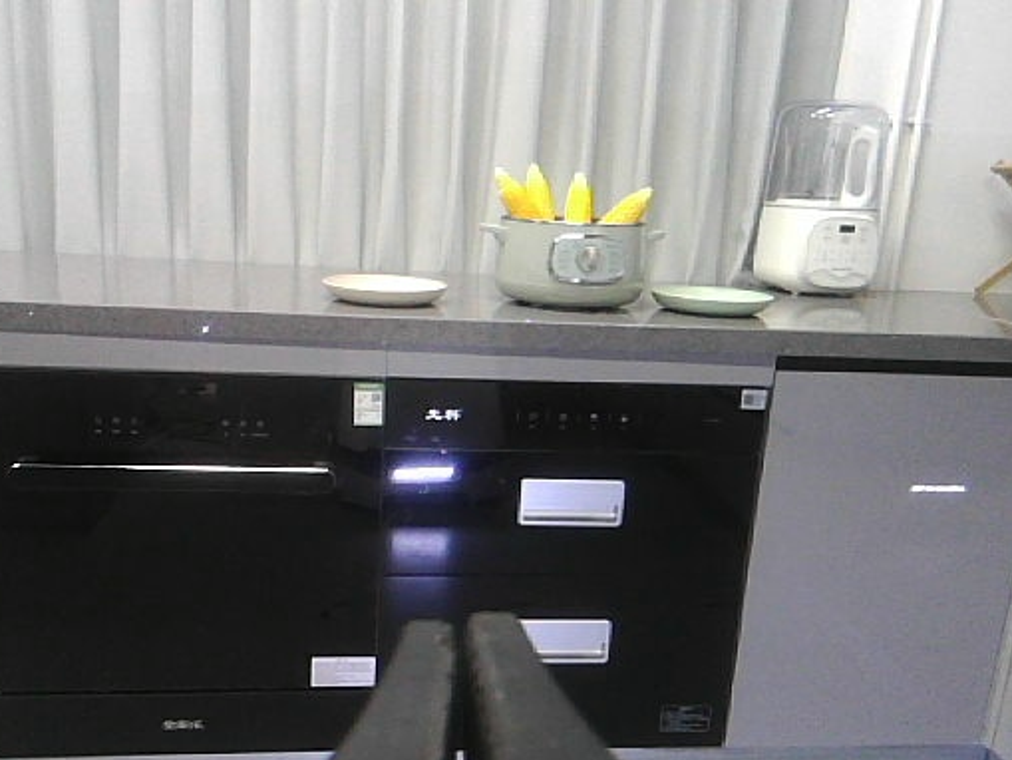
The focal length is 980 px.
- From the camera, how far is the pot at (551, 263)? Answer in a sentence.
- Its depth is about 4.9 ft.
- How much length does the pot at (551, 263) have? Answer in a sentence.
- It measures roughly 0.8 ft.
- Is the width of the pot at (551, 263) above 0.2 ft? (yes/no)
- Yes.
